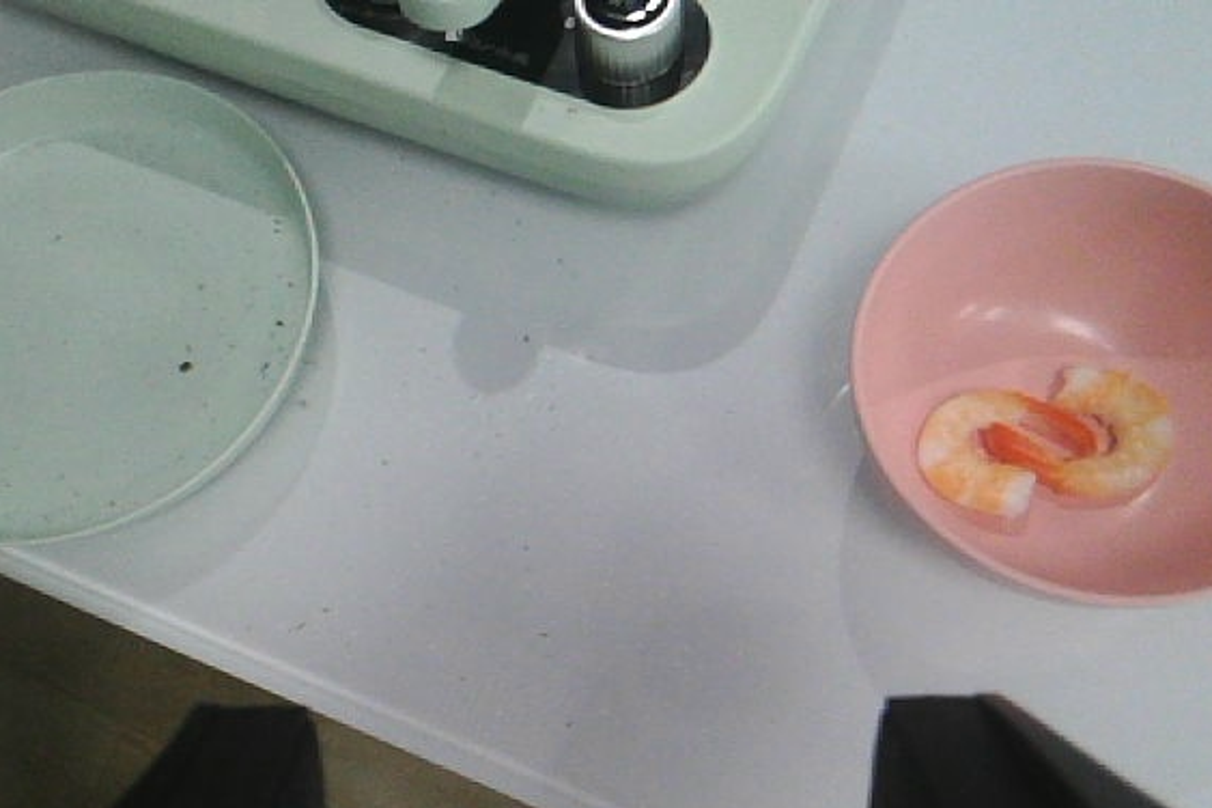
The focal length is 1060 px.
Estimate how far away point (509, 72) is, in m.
0.342
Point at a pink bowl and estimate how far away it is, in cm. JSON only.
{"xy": [1047, 268], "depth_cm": 33.9}
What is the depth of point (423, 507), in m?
0.362
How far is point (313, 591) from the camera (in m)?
0.356
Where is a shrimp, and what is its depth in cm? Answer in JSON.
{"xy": [995, 485], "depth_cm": 33.0}
